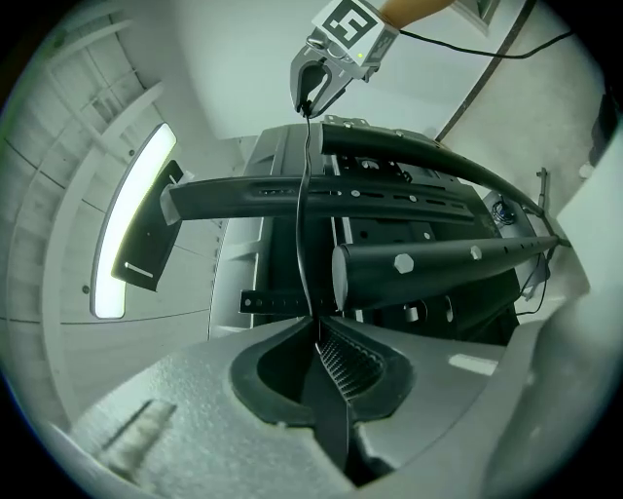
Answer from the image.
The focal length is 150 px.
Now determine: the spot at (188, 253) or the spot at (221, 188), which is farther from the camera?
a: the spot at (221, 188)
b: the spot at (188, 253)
b

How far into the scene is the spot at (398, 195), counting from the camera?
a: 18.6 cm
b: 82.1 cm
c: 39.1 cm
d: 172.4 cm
a

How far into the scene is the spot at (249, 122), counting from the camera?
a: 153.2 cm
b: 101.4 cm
b

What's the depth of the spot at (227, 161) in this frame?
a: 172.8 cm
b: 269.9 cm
a

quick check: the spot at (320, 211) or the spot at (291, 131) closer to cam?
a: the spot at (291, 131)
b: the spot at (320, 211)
b

